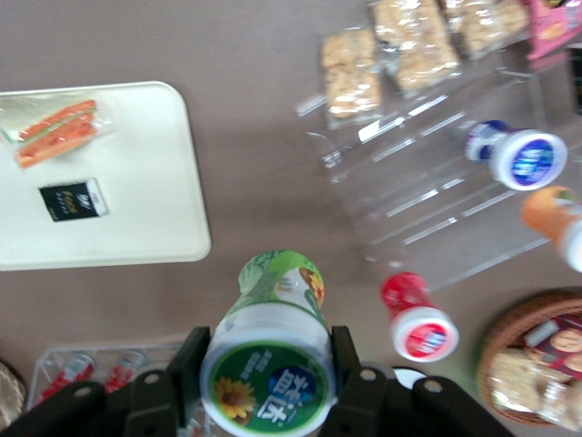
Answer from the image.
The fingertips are 368 millimeters off the tabletop.
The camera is 487 millimeters above the tabletop.
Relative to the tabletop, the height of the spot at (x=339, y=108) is 54 millimeters.
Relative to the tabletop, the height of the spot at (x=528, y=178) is 172 millimeters.
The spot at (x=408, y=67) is 43 millimeters above the tabletop.
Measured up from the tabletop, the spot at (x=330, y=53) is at 28 millimeters.
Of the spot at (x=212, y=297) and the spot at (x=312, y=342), the spot at (x=312, y=342) is higher.
